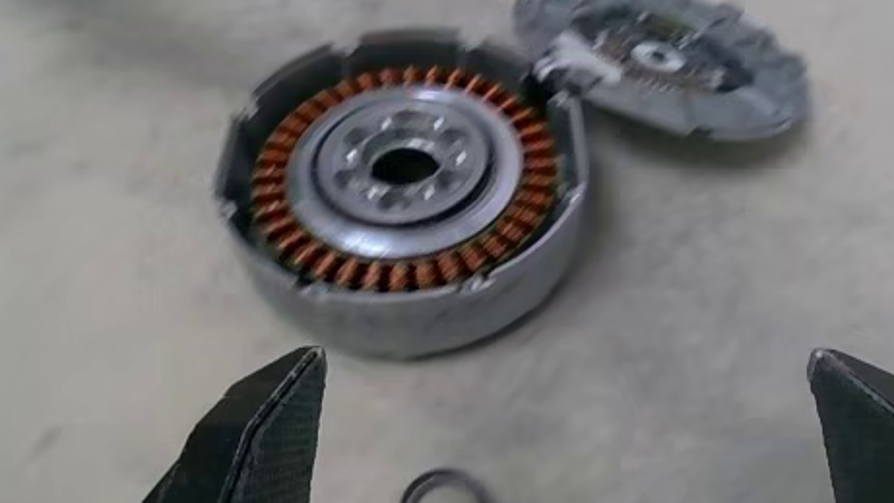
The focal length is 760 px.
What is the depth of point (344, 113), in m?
0.201
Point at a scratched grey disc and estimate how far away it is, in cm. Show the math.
Location: (671, 59)
Endpoints: (517, 7), (809, 104)
Apparent size = √((809 − 517)² + (104 − 7)²) = 308 px
Real size ≈ 8.8 cm
Depth = focal length × real size / apparent size = 760 × 8.8 / 308 = 21.7 cm
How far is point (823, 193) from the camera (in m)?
0.211
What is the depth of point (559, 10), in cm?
22.9
